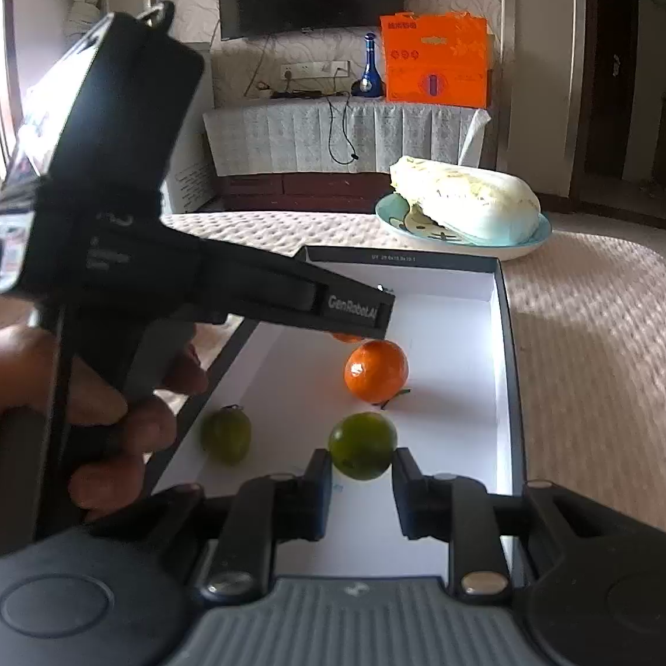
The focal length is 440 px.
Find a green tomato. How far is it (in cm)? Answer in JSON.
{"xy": [227, 429], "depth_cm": 23.0}
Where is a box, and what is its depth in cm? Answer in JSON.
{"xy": [434, 55], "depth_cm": 133.9}
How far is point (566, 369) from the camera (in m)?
0.298
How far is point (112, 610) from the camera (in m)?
0.044
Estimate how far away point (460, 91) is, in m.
1.416
